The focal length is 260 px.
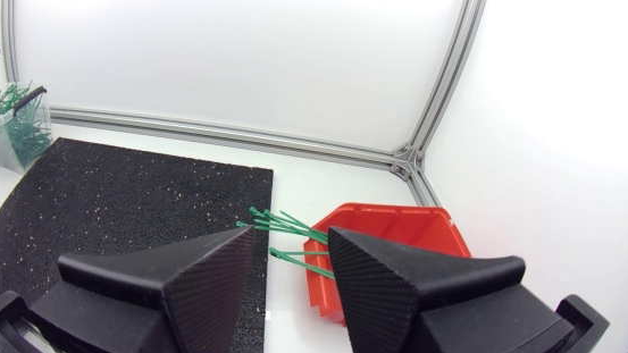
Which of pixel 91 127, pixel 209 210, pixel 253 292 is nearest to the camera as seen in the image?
pixel 253 292

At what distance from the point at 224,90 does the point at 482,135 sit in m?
0.583

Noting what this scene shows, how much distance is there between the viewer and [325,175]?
606mm

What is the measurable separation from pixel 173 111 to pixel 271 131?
0.264 meters

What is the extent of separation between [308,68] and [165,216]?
425mm

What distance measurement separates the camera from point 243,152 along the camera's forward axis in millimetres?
595

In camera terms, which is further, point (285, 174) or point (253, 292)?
point (285, 174)

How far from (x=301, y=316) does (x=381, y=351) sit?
30.7cm

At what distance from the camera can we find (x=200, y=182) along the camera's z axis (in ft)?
1.536

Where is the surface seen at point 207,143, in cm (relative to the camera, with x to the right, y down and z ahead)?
(-25.8, -7.9, 58.6)

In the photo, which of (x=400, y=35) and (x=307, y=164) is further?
(x=307, y=164)

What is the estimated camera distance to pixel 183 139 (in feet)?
1.875

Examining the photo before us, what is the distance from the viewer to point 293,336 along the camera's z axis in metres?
0.309

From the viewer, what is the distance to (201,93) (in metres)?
0.552

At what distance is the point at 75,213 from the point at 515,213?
780mm

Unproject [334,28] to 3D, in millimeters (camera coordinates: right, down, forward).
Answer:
(49, -314, 487)

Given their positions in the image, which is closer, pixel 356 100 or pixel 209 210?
pixel 209 210

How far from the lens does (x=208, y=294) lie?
0.241ft

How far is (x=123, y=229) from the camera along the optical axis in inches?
13.21

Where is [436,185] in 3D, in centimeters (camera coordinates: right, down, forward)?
(30.7, 2.5, 59.5)

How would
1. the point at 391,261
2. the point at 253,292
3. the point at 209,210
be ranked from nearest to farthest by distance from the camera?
the point at 391,261 → the point at 253,292 → the point at 209,210

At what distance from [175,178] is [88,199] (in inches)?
7.51

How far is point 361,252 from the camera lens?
0.290 feet
